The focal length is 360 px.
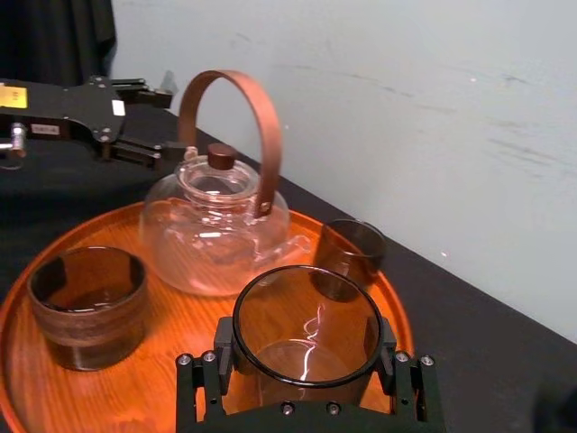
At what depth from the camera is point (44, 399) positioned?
22.4cm

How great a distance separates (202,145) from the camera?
25.82 inches

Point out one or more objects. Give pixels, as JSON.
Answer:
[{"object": "glass", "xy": [307, 328]}]

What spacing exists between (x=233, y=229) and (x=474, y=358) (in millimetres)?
251

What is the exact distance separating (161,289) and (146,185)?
21.7cm

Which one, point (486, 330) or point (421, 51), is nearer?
point (486, 330)

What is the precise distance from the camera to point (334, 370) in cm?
19.1

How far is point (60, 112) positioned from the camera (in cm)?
29.5

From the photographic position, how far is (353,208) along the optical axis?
1.736 ft

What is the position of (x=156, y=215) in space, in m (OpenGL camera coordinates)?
(-0.117, 0.006, -0.309)

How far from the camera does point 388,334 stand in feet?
0.54

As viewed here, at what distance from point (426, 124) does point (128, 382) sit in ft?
1.32

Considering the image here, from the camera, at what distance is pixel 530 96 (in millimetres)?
351

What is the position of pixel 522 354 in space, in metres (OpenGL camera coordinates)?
(0.226, -0.129, -0.342)

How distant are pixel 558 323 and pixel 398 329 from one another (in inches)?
8.05

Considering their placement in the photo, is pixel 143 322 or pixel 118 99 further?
pixel 118 99

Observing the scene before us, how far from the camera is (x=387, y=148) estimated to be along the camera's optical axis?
46.8 centimetres

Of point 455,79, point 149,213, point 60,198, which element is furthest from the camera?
point 60,198
